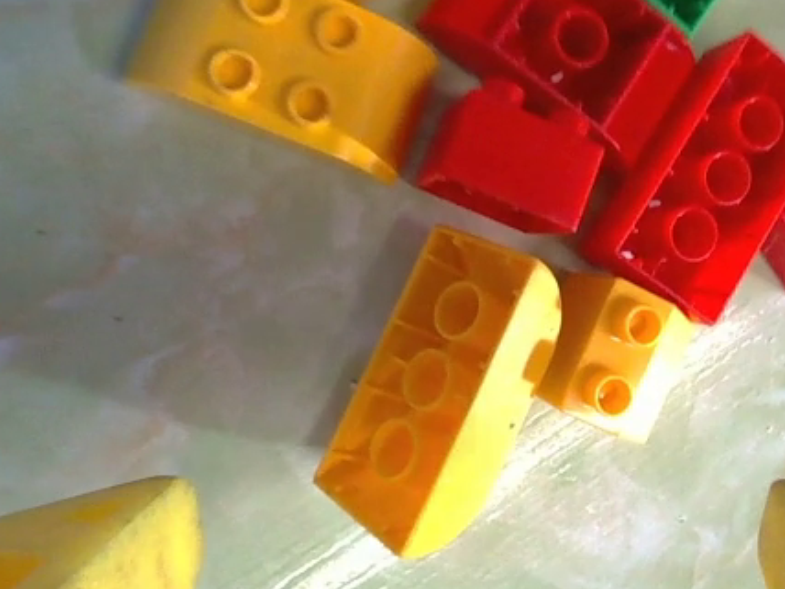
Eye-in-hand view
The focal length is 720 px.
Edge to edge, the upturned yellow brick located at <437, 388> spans 3.6 cm.
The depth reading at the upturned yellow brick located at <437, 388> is 15.0 cm.
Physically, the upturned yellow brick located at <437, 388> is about 6.3 cm in length.
